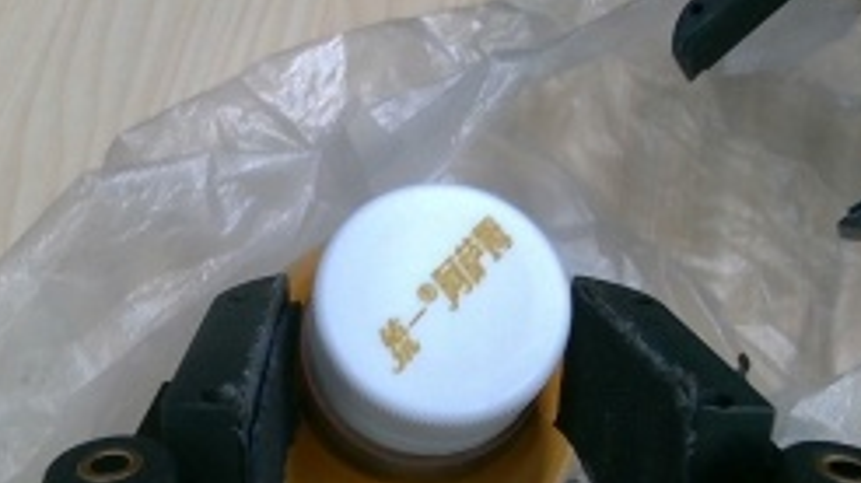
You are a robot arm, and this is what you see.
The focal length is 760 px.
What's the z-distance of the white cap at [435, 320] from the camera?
7.8 cm.
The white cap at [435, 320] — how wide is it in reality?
Maybe 2.6 cm.
